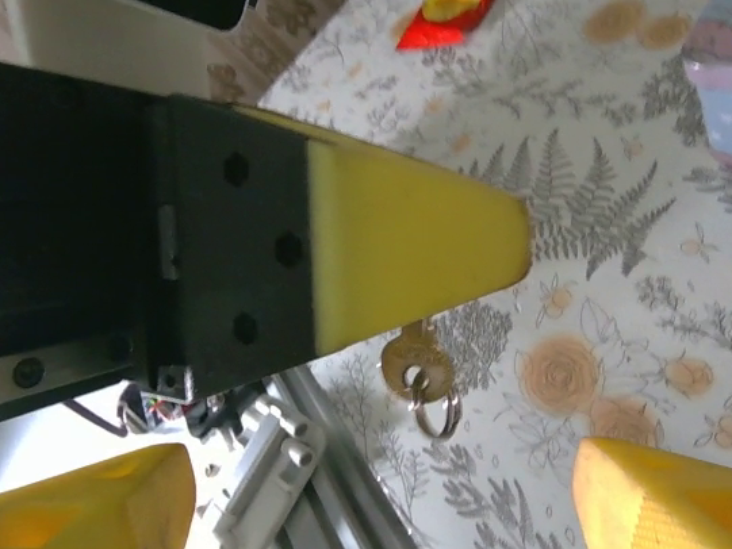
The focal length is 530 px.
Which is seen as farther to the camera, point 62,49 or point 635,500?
point 62,49

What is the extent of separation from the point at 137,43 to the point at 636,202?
0.259 metres

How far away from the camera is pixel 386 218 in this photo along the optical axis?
0.085 m

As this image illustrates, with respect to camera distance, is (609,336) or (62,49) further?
(609,336)

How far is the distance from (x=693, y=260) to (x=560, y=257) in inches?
2.62

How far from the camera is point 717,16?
219 millimetres

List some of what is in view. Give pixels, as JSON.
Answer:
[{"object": "small brassy metal key", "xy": [414, 364]}]

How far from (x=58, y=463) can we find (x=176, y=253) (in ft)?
1.734

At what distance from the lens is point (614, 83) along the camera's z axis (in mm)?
330

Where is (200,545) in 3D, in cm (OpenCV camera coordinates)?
(-10.0, 16.4, 32.3)

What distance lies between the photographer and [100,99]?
0.337 ft

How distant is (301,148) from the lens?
0.084 meters

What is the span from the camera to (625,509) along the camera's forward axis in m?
0.076

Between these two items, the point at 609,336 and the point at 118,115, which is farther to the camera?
the point at 609,336

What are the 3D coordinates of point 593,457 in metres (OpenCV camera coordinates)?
(0.037, 0.030, 0.086)

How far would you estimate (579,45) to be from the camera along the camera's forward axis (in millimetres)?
363

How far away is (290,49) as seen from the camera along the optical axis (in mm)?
695

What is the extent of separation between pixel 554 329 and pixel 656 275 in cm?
5.7
